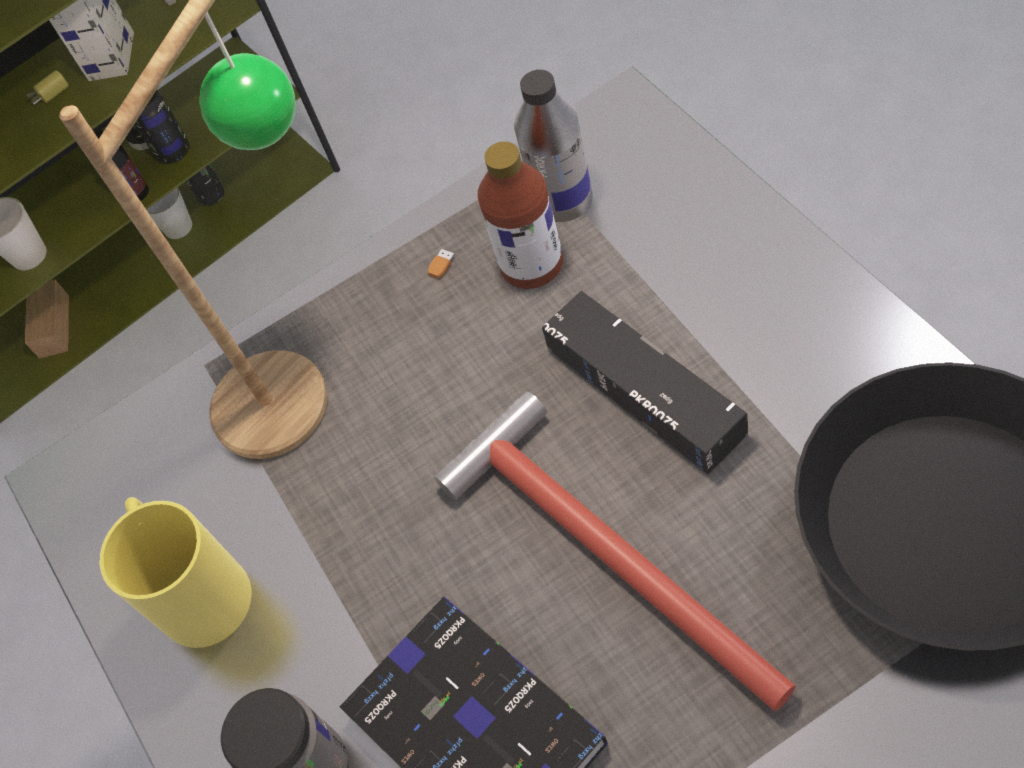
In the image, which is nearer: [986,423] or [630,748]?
[630,748]

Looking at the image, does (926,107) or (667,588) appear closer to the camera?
(667,588)

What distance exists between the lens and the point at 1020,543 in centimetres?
97.1

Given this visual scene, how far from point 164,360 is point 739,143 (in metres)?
1.068

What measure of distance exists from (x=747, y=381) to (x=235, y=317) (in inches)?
51.78

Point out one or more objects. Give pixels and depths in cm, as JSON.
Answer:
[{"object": "ball", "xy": [247, 102], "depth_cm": 91.0}, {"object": "hammer", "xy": [607, 545], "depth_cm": 100.8}]

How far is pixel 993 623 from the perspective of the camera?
944 millimetres

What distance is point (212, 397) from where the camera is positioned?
116.6cm

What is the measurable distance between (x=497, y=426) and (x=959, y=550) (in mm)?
384

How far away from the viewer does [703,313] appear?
1133 millimetres

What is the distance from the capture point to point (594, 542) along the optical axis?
3.324ft

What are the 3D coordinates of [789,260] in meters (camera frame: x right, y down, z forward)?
(0.252, -0.112, 1.146)

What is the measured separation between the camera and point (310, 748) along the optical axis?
35.54 inches

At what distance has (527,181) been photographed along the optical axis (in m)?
1.082

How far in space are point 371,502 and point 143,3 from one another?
129.5 centimetres

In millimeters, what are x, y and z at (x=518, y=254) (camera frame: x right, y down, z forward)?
(6, -116, 1135)

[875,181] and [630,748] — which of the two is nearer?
[630,748]

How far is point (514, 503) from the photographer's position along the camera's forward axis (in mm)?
1070
